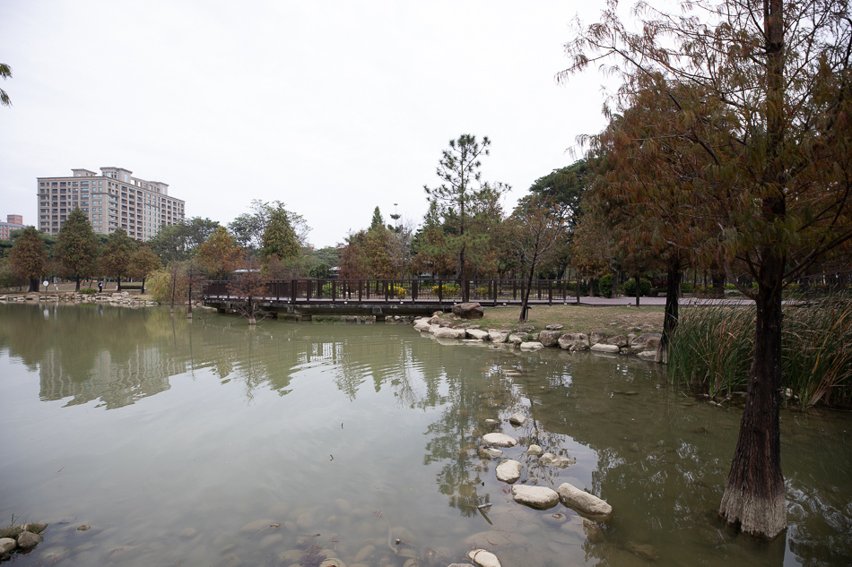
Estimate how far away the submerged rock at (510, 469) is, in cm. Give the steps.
Opposite edges: (495, 468), (522, 468)
Real size: about 25.4 cm
Size in the image = 522 - 495 = 27 px
Focal length: about 420 px
Depth = focal length * real size / size in the image = 420 * 25.4 / 27 = 395.1 cm
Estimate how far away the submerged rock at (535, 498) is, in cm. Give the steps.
Opposite edges: (512, 495), (559, 499)
Real size: about 39.6 cm
Size in the image = sqrt((559 - 512)^2 + (499 - 495)^2) = 47 px
Depth = focal length * real size / size in the image = 420 * 39.6 / 47 = 353.9 cm
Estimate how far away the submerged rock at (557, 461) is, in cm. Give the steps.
Opposite edges: (541, 455), (573, 464)
Real size: about 34.2 cm
Size in the image = sqrt((573 - 541)^2 + (464 - 455)^2) = 33 px
Depth = focal length * real size / size in the image = 420 * 34.2 / 33 = 435.3 cm
